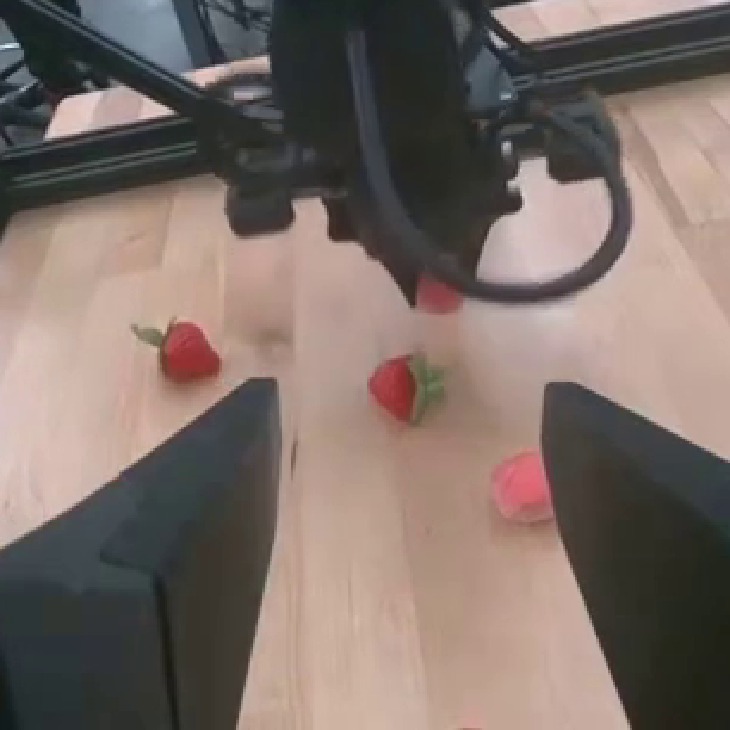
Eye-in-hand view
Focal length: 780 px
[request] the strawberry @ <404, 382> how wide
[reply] roughly 1.3 inches
